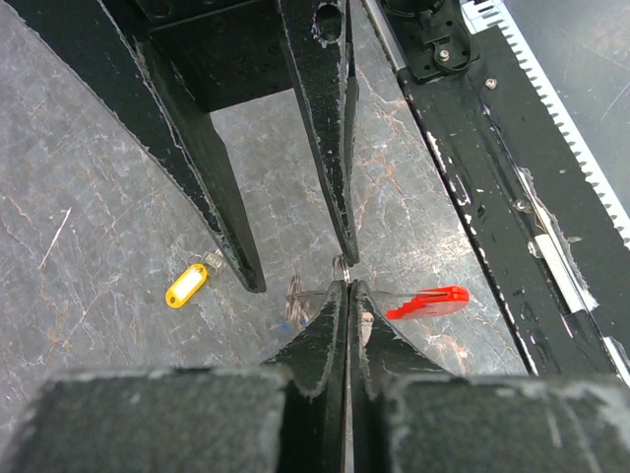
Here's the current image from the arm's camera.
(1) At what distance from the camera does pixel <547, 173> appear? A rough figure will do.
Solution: About 36 centimeters from the camera.
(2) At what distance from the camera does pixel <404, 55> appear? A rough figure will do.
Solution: About 43 centimeters from the camera.
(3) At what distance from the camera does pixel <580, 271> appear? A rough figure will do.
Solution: About 33 centimeters from the camera.
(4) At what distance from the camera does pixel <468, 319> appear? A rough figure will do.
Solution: About 35 centimeters from the camera.
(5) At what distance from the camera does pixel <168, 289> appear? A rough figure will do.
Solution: About 42 centimeters from the camera.
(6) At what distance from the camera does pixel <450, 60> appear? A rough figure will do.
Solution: About 41 centimeters from the camera.
